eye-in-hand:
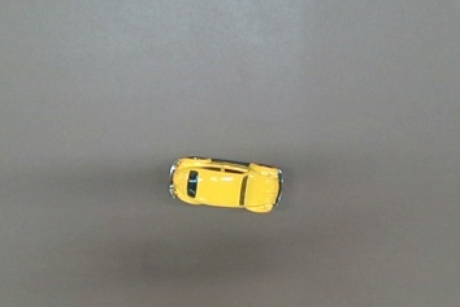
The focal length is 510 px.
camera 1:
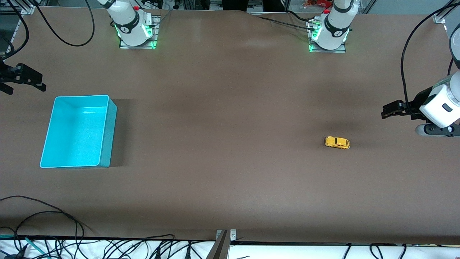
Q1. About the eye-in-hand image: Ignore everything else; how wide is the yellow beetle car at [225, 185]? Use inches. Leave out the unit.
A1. 1.7

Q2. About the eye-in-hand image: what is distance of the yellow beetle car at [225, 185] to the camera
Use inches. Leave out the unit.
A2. 19.1

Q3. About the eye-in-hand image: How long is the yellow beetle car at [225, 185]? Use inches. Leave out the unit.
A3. 4.4

